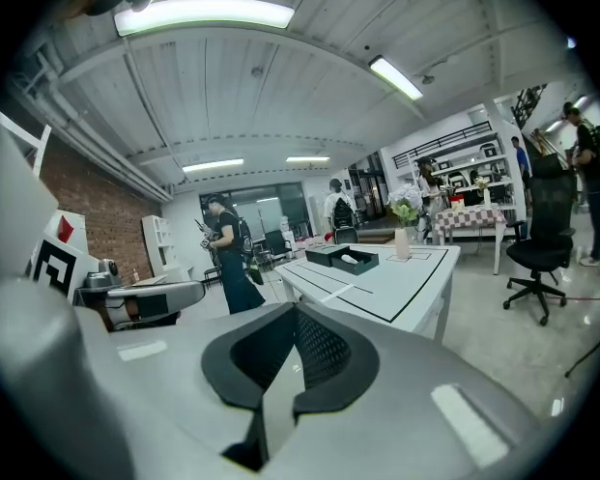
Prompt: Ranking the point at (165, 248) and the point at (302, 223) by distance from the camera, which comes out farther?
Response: the point at (302, 223)

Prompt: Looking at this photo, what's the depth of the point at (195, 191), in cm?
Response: approximately 369 centimeters

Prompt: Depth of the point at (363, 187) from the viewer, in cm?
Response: approximately 489 centimeters

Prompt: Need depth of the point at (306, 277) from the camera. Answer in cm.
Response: approximately 64 centimeters

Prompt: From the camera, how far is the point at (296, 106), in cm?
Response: approximately 185 centimeters

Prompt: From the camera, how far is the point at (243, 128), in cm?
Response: approximately 211 centimeters

